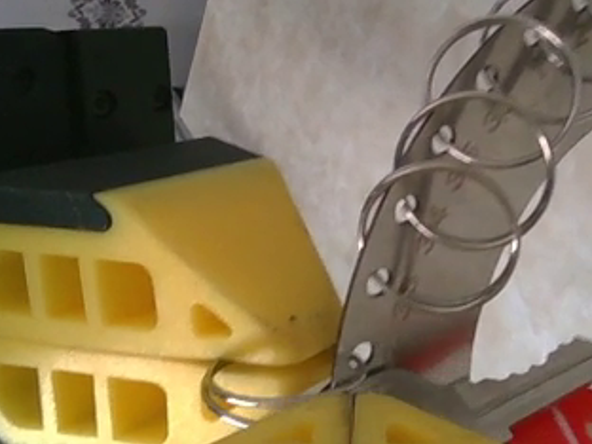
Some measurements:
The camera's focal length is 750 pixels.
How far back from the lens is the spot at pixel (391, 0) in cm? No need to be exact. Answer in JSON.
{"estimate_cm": 41}

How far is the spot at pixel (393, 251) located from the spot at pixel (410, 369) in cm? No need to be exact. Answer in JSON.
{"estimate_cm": 2}

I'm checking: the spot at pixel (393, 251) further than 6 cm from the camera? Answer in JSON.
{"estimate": true}

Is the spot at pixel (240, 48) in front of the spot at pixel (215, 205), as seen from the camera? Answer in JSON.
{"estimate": false}

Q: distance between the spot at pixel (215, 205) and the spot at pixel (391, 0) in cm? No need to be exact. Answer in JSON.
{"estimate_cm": 32}

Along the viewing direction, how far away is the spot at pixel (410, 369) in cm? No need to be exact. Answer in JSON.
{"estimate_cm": 12}

